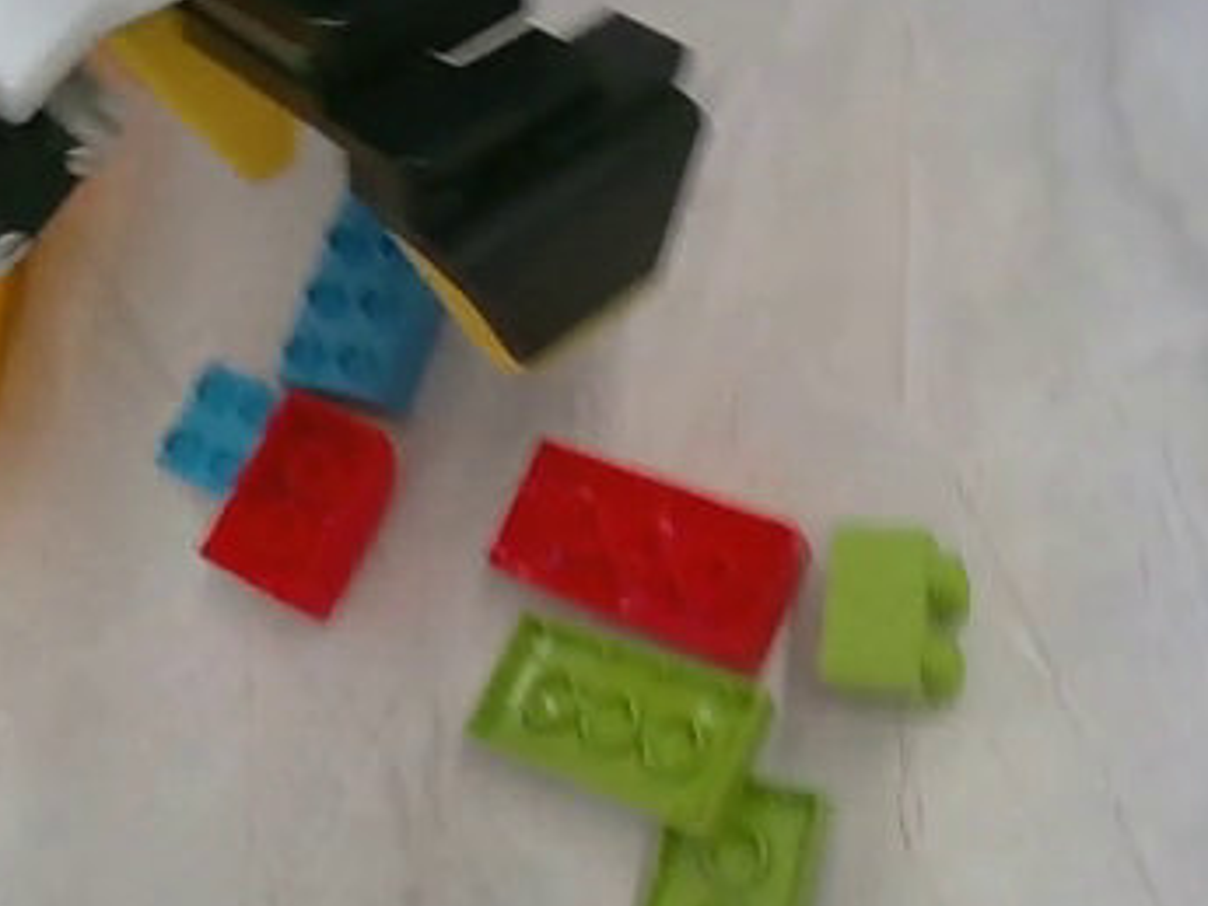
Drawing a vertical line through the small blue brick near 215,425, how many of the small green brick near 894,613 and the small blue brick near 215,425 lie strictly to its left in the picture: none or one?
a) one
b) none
b) none
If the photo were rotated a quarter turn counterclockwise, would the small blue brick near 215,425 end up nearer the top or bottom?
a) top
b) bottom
b) bottom
